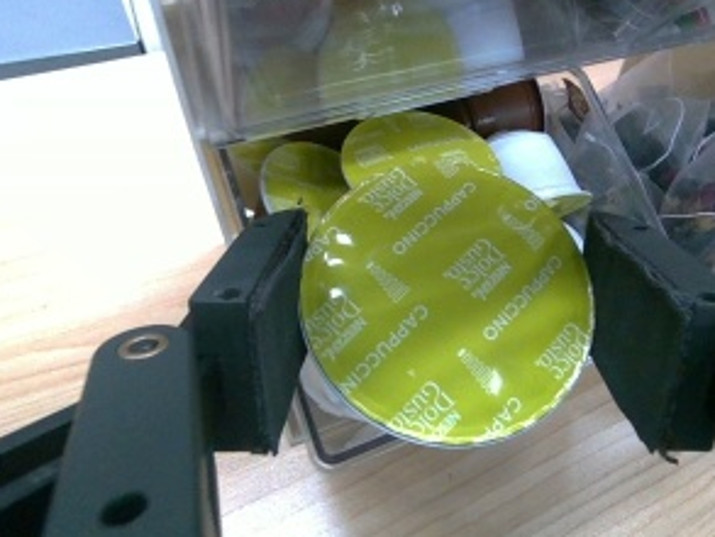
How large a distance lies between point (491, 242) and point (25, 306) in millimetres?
260

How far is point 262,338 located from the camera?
7.5cm

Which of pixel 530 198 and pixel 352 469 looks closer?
pixel 530 198

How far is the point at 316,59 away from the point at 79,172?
0.266 metres

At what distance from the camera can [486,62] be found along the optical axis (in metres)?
0.150

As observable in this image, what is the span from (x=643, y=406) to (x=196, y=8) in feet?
0.363

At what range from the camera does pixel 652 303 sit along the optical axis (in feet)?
0.245

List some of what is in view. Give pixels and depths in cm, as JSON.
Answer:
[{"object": "yellow-green Dolce Gusto cappuccino capsule", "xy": [442, 301], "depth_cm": 8.5}]

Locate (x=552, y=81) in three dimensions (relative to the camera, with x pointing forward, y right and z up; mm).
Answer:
(227, 87, 83)

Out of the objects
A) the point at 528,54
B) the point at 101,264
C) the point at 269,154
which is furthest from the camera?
the point at 101,264

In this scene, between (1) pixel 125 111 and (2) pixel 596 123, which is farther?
(1) pixel 125 111

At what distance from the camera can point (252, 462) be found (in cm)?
21.5

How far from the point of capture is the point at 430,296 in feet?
0.278

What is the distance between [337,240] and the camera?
3.50 inches

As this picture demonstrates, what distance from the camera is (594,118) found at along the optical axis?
20.5 cm

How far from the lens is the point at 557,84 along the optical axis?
226mm

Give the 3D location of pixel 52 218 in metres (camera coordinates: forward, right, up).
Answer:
(0.314, -0.169, 0.028)

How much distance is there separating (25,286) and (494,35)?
25.4 cm
